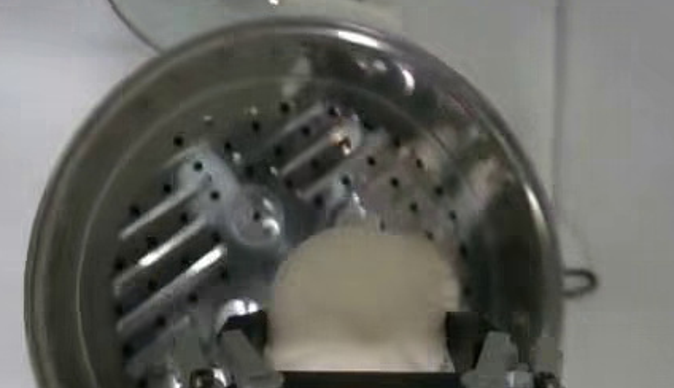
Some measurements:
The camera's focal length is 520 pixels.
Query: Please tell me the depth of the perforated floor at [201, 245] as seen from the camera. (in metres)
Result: around 0.346 metres
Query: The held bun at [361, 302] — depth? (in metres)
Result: around 0.227 metres
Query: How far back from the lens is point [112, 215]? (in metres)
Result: around 0.334 metres
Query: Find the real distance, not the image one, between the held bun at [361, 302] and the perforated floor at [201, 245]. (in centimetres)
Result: around 15.7 centimetres
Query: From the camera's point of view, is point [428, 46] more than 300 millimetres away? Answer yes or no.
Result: yes
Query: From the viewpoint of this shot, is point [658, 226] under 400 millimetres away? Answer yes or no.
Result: no
